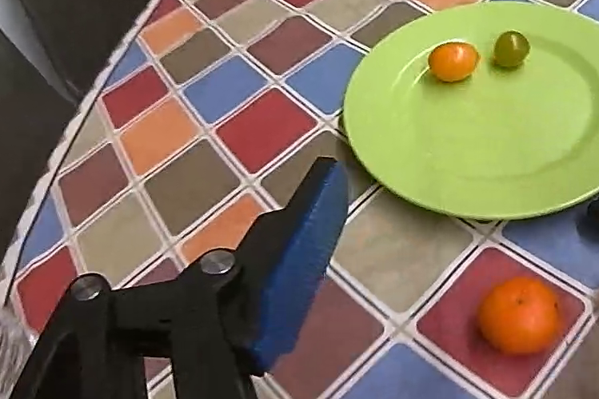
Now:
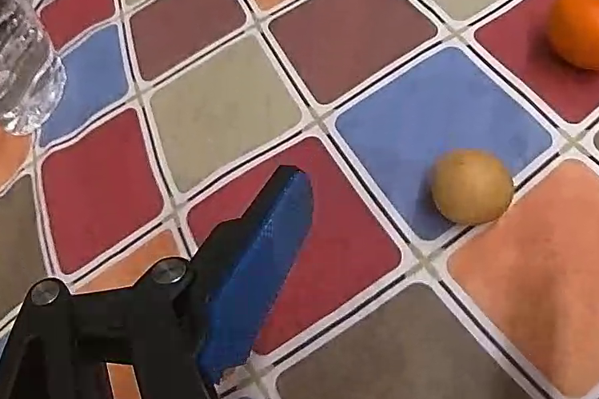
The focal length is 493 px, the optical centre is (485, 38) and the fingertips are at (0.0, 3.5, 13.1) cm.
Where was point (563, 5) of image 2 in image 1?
[488, 310]
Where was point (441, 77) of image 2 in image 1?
[395, 378]
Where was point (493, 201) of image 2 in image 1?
out of view
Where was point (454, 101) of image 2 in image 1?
out of view
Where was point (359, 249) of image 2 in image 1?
out of view
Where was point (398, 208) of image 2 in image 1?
out of view
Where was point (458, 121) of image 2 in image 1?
out of view
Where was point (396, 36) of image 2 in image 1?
[349, 337]
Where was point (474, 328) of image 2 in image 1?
out of view
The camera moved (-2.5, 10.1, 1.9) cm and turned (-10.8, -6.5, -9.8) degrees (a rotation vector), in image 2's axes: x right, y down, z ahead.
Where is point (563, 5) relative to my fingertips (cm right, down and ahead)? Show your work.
Same point in image 1: (488, 310)
Lens distortion: too large to triangulate
Depth ≈ 20.3 cm
Right of the camera = (x - centre x) × depth / focal length = (563 - 485) × 20.3 / 493 = 3.2 cm
Down from the camera = (y - centre y) × depth / focal length = (5 - 38) × 20.3 / 493 = -1.4 cm
Offset = (right, down, depth) - fingertips = (3.2, -1.4, 20.3) - (0.0, 3.5, 13.1) = (3.2, -4.9, 7.2) cm
Between the fingers? no
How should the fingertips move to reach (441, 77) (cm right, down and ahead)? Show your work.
Same point in image 1: (395, 378)
Lens distortion: too large to triangulate
Depth ≈ 21.1 cm
Right of the camera = (x - centre x) × depth / focal length = (441 - 485) × 21.1 / 493 = -1.9 cm
Down from the camera = (y - centre y) × depth / focal length = (77 - 38) × 21.1 / 493 = 1.7 cm
Offset = (right, down, depth) - fingertips = (-1.9, 1.7, 21.1) - (0.0, 3.5, 13.1) = (-1.9, -1.8, 8.0) cm
Between the fingers? no
